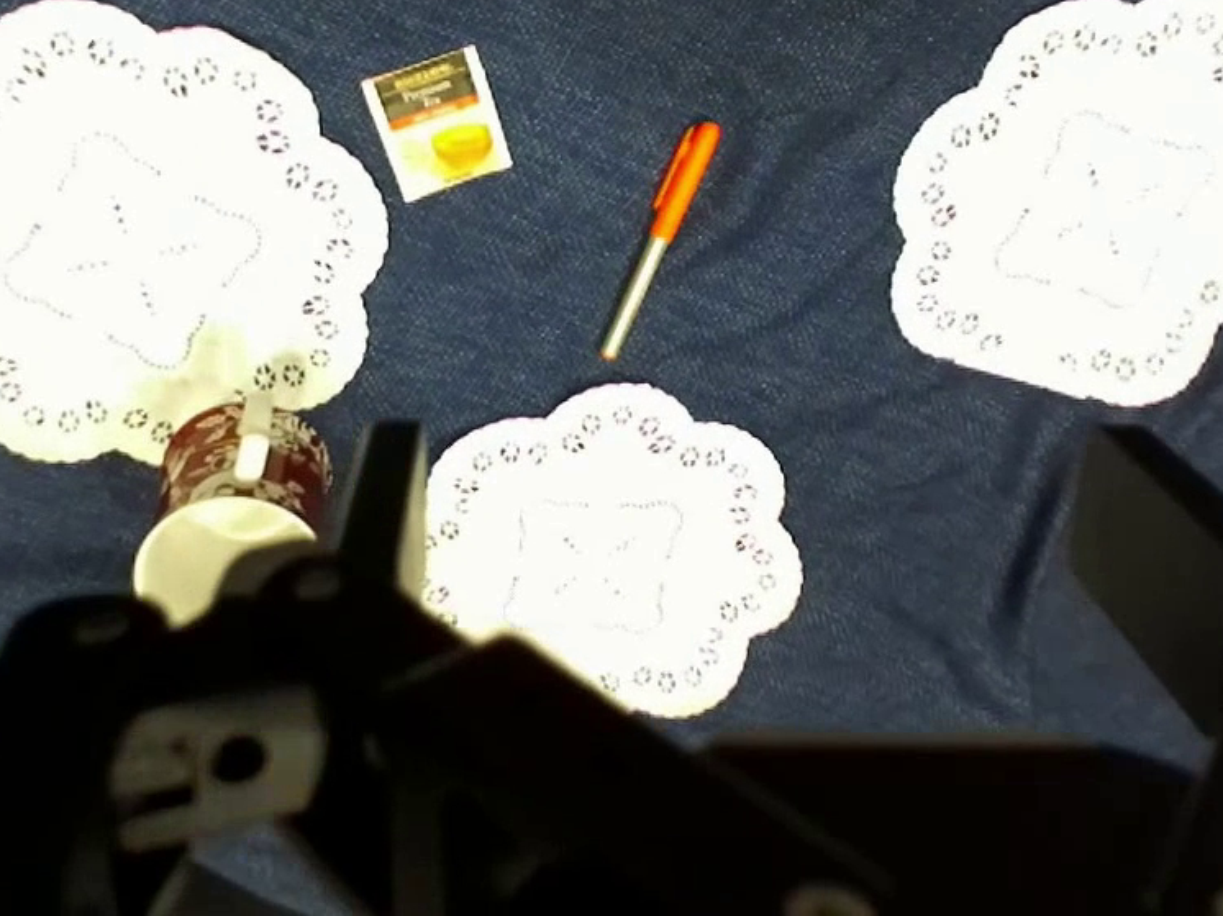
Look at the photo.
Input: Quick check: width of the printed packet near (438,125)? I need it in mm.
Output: 57 millimeters
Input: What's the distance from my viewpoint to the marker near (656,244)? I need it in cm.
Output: 63.0 centimeters
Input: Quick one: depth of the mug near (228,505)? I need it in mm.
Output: 565 millimeters
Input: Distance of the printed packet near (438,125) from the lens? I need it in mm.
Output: 587 millimeters
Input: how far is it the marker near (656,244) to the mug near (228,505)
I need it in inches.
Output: 9.9 inches
